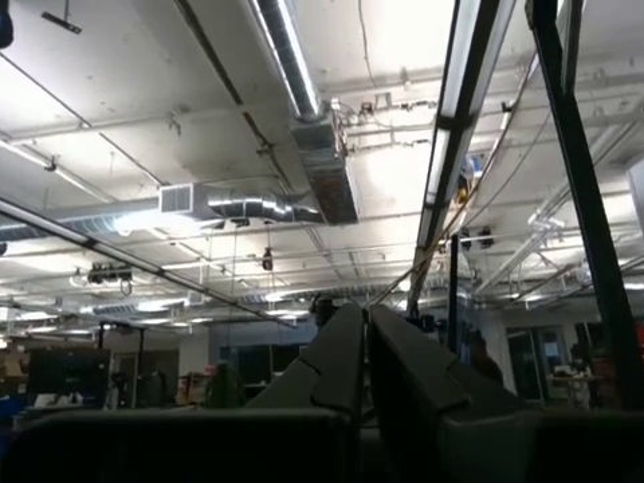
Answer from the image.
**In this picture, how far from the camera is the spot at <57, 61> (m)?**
2.47

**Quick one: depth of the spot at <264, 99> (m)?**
2.85

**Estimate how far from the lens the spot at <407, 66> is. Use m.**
2.58

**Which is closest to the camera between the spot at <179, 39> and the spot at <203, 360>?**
spot at <179, 39>

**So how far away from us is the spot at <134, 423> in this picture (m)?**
0.04

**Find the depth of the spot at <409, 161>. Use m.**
3.47

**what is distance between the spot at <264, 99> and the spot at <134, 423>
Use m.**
2.99

